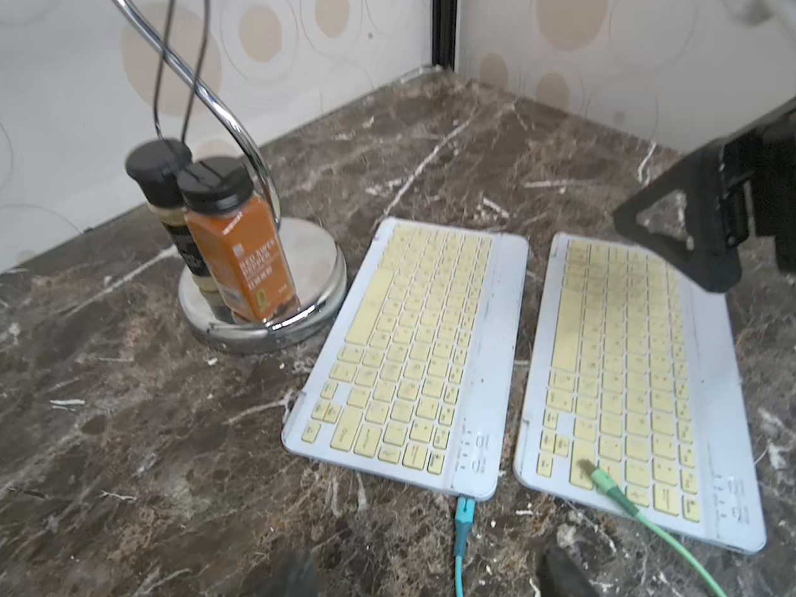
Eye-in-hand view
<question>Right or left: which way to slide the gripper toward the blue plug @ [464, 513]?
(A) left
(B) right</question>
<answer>(B)</answer>
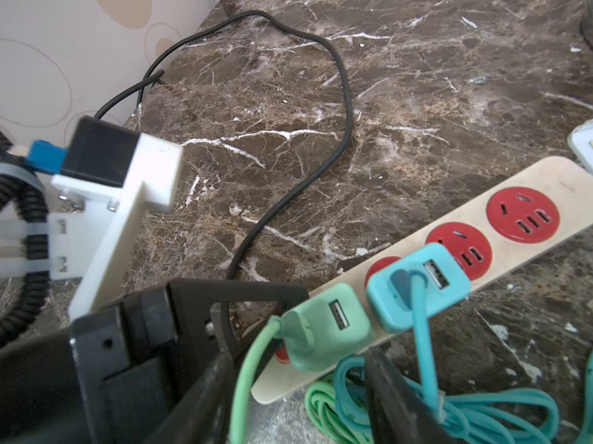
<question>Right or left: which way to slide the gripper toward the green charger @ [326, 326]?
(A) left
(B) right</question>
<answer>(B)</answer>
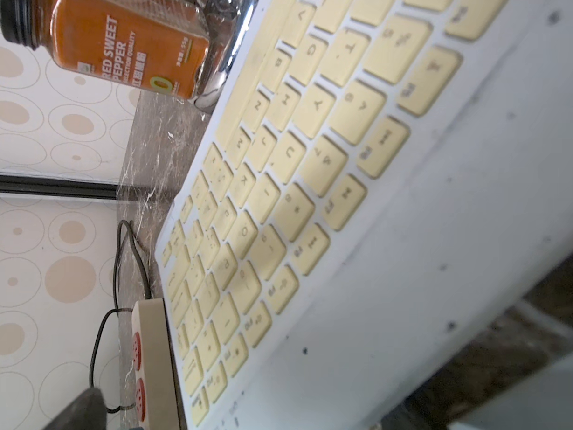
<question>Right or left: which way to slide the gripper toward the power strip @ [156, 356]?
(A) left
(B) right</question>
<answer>(A)</answer>
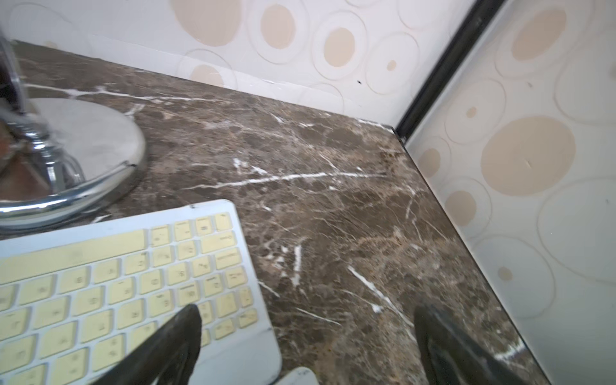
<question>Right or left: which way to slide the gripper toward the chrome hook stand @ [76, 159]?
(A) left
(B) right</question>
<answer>(A)</answer>
